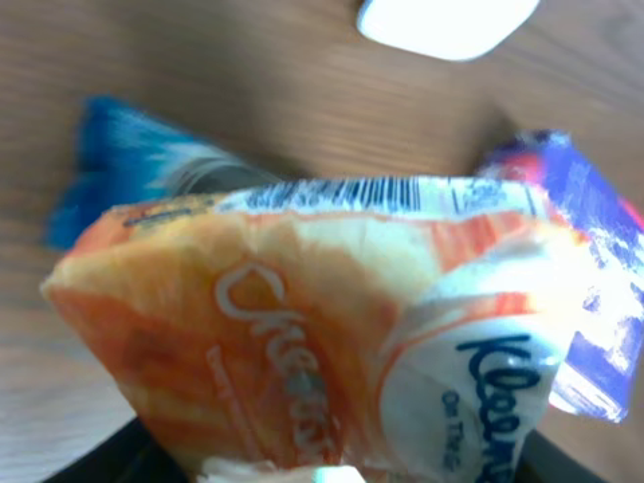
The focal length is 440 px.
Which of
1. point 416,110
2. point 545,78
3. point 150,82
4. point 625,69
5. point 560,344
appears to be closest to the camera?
point 560,344

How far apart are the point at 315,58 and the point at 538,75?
0.196 meters

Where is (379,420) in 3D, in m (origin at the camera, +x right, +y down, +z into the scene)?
(0.008, 0.025, 0.060)

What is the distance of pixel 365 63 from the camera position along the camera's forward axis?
25.8 cm

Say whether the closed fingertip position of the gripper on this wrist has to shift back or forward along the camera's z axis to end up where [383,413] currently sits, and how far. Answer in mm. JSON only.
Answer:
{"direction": "back", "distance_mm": 35}

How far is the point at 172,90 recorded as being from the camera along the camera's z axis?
8.07 inches

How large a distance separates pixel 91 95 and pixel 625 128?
1.379 ft

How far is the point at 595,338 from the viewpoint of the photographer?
0.232 metres

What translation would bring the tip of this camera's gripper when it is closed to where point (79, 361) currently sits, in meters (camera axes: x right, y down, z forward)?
(-0.098, 0.015, 0.080)

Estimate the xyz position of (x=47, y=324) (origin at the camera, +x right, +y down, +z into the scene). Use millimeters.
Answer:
(-109, 33, 172)

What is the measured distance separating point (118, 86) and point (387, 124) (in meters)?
0.146

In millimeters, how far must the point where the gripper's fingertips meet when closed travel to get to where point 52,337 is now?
132

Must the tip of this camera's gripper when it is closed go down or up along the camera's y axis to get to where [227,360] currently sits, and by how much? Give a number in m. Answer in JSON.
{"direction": "up", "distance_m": 0.018}

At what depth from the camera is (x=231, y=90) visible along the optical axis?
0.716 ft

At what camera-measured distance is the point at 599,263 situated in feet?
0.769

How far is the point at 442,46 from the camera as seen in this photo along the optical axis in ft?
0.830

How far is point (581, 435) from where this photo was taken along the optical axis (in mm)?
309

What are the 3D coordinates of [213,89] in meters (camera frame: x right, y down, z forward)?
(-0.053, -0.075, 0.214)

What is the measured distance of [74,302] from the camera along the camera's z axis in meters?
0.058

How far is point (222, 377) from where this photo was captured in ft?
0.201

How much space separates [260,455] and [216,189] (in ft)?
0.403

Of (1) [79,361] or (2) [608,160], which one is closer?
(1) [79,361]

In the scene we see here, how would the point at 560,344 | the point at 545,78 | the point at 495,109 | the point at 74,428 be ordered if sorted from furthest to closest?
1. the point at 545,78
2. the point at 495,109
3. the point at 74,428
4. the point at 560,344

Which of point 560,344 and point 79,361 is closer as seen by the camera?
point 560,344

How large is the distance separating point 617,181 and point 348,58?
0.269 meters

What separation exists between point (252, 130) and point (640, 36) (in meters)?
0.416

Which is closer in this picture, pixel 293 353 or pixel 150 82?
pixel 293 353
